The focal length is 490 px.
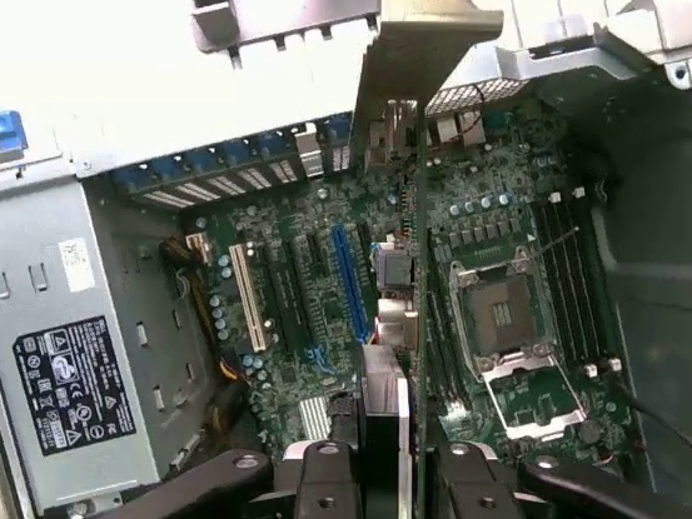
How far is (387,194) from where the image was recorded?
402 mm

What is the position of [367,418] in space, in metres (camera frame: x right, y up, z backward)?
(0.005, -0.038, -0.118)

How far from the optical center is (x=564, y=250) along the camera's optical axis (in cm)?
40.4

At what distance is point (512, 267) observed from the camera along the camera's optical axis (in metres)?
0.401

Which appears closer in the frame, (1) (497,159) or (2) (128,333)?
(2) (128,333)

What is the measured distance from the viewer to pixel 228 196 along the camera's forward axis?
15.43 inches

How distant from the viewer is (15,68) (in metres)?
0.414

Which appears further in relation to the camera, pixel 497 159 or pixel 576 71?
pixel 497 159

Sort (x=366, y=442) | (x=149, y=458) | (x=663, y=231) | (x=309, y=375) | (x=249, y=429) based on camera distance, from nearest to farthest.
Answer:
(x=366, y=442)
(x=149, y=458)
(x=663, y=231)
(x=249, y=429)
(x=309, y=375)

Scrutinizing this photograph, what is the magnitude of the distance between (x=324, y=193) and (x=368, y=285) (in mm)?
83

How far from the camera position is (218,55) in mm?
419

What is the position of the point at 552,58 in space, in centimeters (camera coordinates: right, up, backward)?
(11.4, 11.1, -27.0)

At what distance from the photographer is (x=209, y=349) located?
1.294 feet

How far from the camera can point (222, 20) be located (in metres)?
0.391

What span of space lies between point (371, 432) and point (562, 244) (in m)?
0.339

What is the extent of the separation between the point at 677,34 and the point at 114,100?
0.403 m

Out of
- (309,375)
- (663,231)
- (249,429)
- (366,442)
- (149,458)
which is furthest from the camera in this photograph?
(309,375)

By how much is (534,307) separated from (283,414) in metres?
0.226

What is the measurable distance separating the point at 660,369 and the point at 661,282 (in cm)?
7.2

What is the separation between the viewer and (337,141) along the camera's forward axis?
295mm

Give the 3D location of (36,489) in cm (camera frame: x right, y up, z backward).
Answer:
(-16.2, -12.1, -25.6)

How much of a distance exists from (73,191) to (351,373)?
24.2 cm

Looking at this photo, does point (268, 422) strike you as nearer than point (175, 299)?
No
